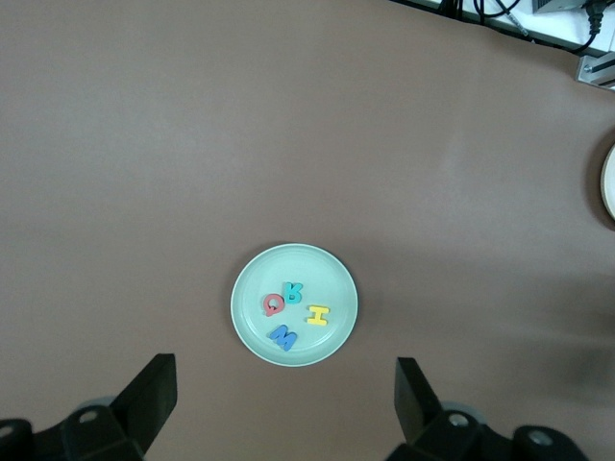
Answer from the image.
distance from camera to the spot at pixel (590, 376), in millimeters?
approximately 680 millimeters

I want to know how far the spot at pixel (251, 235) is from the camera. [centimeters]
approximately 59.7 centimeters

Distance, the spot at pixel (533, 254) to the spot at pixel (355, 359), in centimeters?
approximately 36.1 centimeters

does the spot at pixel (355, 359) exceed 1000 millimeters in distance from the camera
nope

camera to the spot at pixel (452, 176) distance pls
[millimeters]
approximately 617 millimeters

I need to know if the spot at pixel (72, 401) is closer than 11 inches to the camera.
nope

